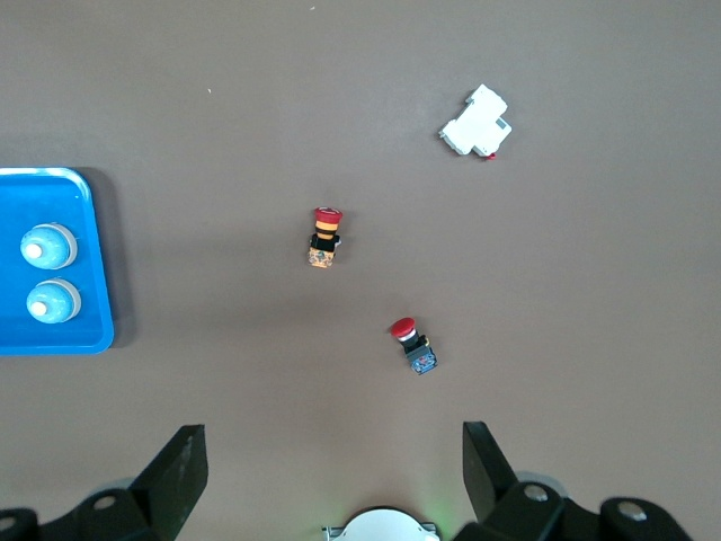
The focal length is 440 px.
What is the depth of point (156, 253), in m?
0.62
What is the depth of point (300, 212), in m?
0.60
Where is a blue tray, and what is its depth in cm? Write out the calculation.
Pixel: (53, 194)
Endpoints: (56, 168), (56, 353)
Size in pixels = 353 - 168 = 185 px
Actual size ~ 26.4 cm
Distance from the camera = focal length * actual size / size in pixels = 440 * 26.4 / 185 = 62.8 cm
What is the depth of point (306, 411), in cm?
67.7
